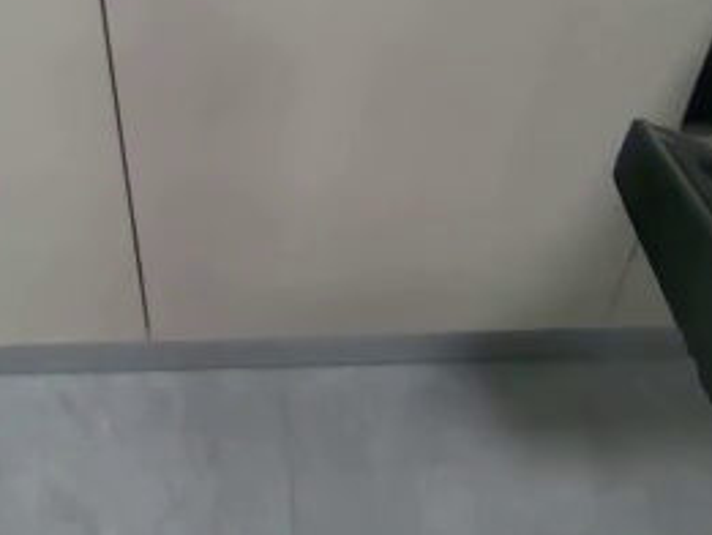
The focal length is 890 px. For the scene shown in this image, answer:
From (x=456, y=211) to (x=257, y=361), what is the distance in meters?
0.268

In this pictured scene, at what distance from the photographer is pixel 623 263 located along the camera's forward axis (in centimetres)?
76.9

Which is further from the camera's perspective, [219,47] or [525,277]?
[525,277]

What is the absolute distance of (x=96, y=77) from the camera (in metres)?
0.555

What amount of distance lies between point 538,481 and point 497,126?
0.350 m

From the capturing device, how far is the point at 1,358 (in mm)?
806

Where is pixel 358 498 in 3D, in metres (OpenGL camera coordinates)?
(-0.002, -0.199, -0.797)

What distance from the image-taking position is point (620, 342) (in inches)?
35.49

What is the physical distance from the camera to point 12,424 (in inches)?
31.38

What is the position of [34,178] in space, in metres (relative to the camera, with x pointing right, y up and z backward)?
(-0.231, 0.063, -0.608)

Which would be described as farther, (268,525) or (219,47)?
(268,525)

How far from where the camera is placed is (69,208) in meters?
0.634

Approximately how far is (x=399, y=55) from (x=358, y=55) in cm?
2.7

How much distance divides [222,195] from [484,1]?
229mm

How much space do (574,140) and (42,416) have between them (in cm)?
52.3

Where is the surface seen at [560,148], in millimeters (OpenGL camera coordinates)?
(144, 87, -662)

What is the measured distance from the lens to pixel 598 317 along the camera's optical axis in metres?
0.819

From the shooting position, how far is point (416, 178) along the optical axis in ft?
2.177

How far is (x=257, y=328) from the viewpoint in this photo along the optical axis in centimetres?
76.4

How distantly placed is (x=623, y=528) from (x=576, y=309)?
0.621ft
